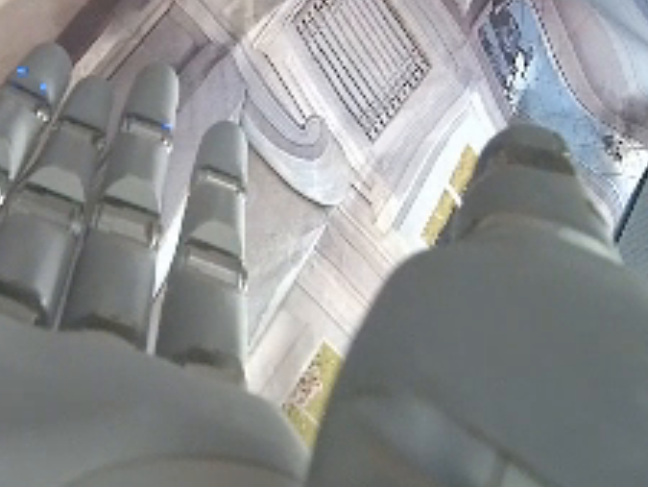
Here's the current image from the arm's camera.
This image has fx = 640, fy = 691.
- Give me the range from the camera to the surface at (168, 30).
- The depth of the surface at (168, 30) is 652 millimetres.
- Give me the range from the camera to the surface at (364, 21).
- The depth of the surface at (364, 21) is 828 millimetres.
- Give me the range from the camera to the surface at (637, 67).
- The depth of the surface at (637, 67) is 1182 millimetres.
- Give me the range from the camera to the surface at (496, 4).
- The depth of the surface at (496, 4) is 987 millimetres.
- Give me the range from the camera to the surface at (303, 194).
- The depth of the surface at (303, 194) is 781 millimetres.
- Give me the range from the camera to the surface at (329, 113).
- The depth of the surface at (329, 113) is 804 millimetres.
